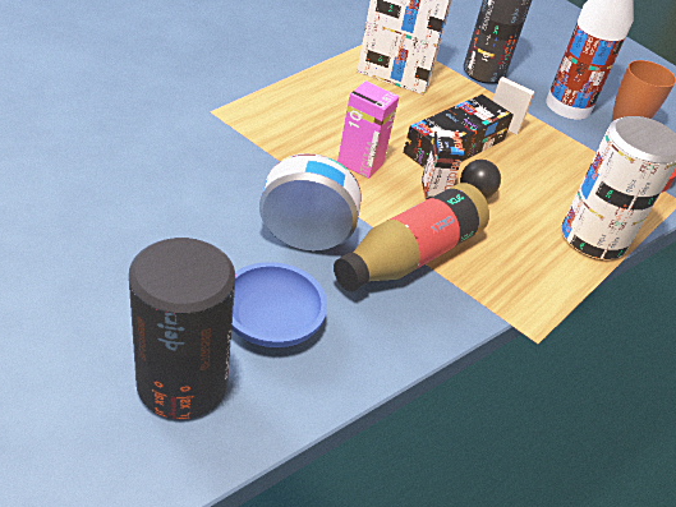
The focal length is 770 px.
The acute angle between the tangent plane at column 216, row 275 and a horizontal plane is 0°.
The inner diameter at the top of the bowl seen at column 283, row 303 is 7.5 centimeters.
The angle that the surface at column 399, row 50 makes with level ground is 90°.
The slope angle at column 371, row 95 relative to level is 2°.
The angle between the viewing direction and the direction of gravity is 47°.
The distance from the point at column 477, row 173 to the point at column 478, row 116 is 9.8 centimeters.
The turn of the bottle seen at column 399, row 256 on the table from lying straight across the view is 42°.
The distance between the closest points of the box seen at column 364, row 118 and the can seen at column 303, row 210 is 8.8 centimeters.
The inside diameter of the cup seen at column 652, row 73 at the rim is 5.2 centimeters.
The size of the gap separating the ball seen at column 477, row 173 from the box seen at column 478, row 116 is 2.4 centimeters.
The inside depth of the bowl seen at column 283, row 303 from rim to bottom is 1.7 centimeters.
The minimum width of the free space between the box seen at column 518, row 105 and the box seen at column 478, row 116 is 1.3 centimeters.
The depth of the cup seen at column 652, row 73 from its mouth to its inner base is 6.8 centimeters.
